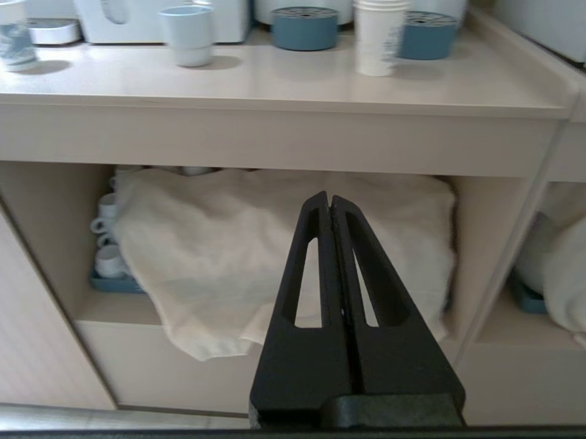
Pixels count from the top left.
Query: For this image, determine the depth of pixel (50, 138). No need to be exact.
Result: Roughly 57 cm from the viewpoint.
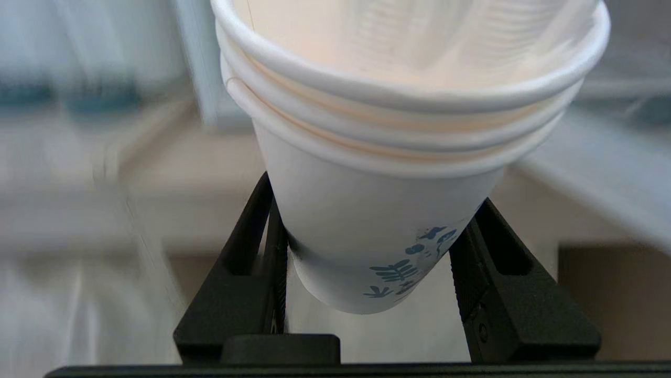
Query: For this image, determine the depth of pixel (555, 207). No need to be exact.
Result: Roughly 40 cm from the viewpoint.
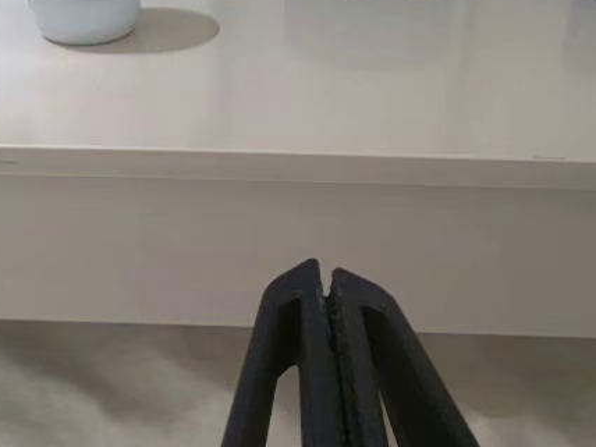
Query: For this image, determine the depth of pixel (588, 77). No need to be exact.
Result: Roughly 49 cm from the viewpoint.
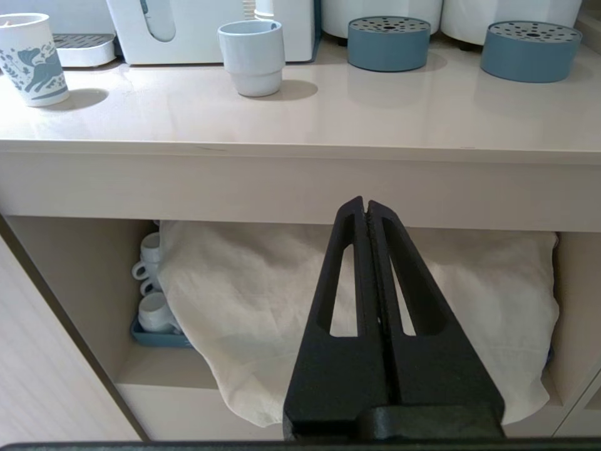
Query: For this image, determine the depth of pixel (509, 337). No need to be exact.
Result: Roughly 67 cm from the viewpoint.
